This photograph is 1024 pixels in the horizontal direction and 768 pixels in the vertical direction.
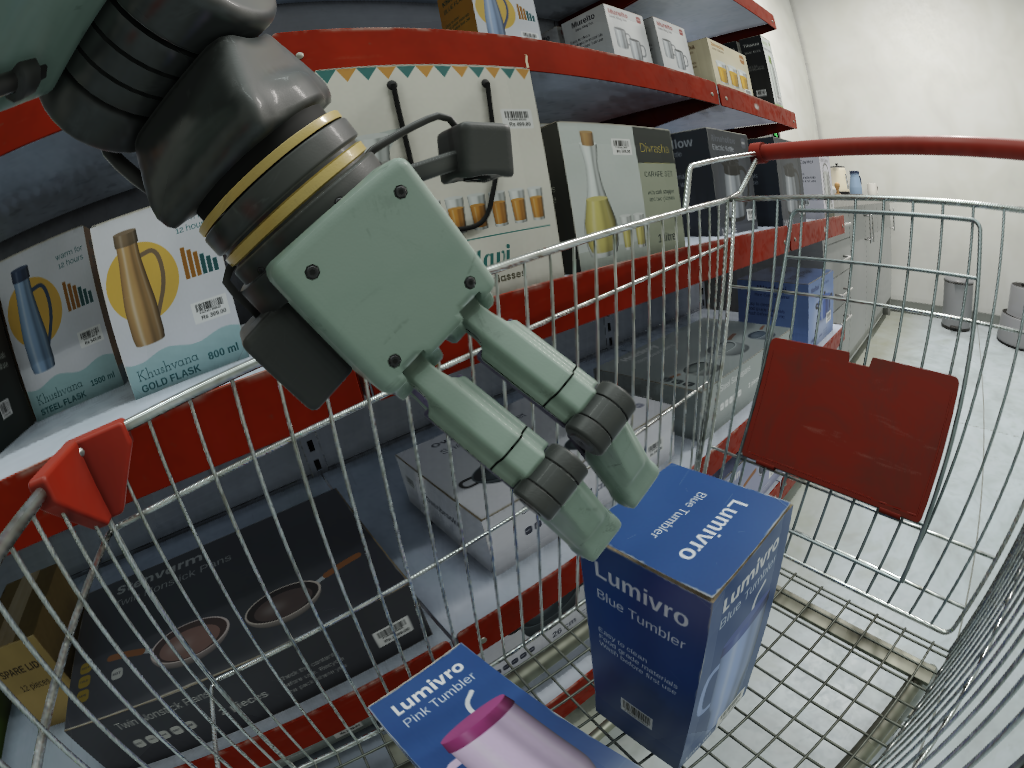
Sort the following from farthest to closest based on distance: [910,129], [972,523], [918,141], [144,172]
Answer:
1. [910,129]
2. [972,523]
3. [918,141]
4. [144,172]

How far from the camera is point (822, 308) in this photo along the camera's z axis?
122.3 centimetres

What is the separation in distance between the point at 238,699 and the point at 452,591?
1.085 feet

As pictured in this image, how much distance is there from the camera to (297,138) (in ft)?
0.363

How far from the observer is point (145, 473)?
0.293m

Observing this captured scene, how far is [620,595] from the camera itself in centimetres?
27.6

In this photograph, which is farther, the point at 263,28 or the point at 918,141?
the point at 918,141

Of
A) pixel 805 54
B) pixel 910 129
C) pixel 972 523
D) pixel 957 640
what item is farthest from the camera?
pixel 805 54

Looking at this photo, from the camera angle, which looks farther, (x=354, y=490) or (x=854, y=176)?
(x=854, y=176)

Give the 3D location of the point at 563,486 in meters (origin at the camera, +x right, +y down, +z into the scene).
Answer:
(0.015, 0.030, 0.133)

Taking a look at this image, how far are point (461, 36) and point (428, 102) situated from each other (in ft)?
0.793

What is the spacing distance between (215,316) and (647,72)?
2.798 ft

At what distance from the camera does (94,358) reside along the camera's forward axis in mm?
477

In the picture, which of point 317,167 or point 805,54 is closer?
point 317,167

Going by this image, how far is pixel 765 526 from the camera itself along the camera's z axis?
25.0cm

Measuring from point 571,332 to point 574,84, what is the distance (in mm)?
760

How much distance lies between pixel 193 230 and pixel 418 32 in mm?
379

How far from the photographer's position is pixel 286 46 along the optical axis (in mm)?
395

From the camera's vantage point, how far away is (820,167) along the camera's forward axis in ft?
3.551

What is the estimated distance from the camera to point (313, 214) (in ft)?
0.391

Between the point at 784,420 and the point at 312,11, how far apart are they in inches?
48.60

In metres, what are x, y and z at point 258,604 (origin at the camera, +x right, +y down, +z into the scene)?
(-0.318, 0.276, 0.478)

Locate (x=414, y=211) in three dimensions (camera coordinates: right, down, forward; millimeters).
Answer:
(-28, -50, 127)
